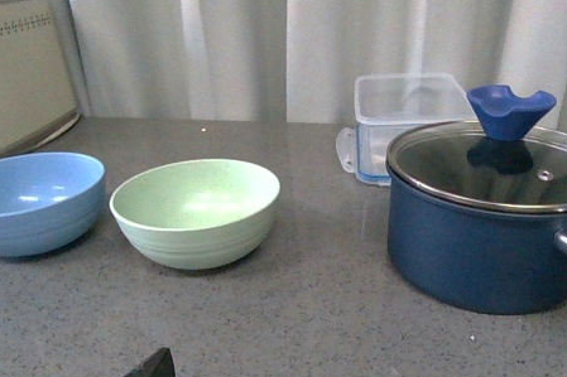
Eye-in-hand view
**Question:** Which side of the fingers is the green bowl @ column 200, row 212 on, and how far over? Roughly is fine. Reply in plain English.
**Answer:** Lining my fingers up with the green bowl @ column 200, row 212 takes a sideways move of 0.13 meters left.

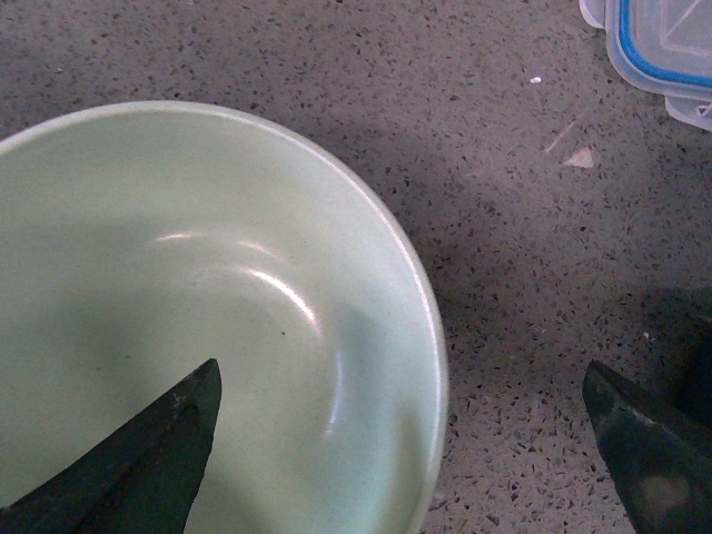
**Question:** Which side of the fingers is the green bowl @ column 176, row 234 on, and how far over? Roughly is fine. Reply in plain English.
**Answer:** Lining my fingers up with the green bowl @ column 176, row 234 takes a sideways move of 0.07 meters left.

